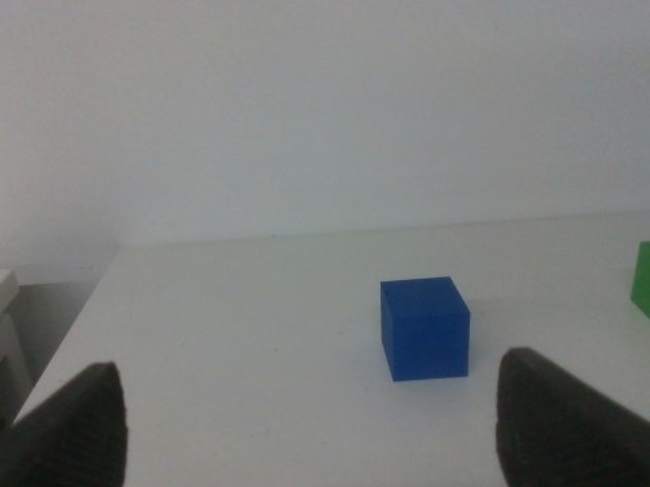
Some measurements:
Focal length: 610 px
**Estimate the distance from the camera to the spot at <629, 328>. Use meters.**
0.470 m or so.

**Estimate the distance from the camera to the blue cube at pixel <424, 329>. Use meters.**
0.408 m or so.

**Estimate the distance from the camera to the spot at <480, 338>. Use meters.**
0.468 m or so.

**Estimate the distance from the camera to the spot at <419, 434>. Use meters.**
0.378 m or so.

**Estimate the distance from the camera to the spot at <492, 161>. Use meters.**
0.638 m or so.

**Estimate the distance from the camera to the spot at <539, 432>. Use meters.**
0.102 m or so.

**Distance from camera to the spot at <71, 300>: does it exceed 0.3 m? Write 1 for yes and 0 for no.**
1

